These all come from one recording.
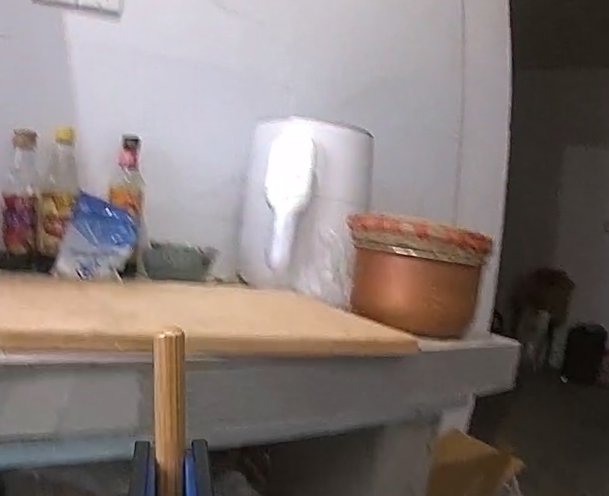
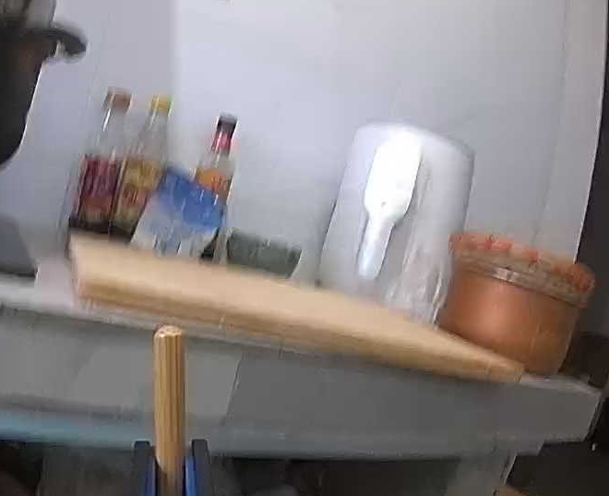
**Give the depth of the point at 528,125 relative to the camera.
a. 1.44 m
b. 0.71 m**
a

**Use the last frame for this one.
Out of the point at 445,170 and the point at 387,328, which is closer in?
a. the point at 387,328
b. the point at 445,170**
a

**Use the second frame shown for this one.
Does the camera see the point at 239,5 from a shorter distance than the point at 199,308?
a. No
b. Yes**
a

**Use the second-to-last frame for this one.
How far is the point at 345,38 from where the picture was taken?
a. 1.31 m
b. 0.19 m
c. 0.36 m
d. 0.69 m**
a

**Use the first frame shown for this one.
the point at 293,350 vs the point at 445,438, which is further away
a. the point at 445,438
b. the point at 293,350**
a

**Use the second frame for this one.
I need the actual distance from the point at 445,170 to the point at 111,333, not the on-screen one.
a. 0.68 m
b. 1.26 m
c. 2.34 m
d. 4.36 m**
a

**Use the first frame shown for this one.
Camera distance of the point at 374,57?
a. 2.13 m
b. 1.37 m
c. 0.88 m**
b

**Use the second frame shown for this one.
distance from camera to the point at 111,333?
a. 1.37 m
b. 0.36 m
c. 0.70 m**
b

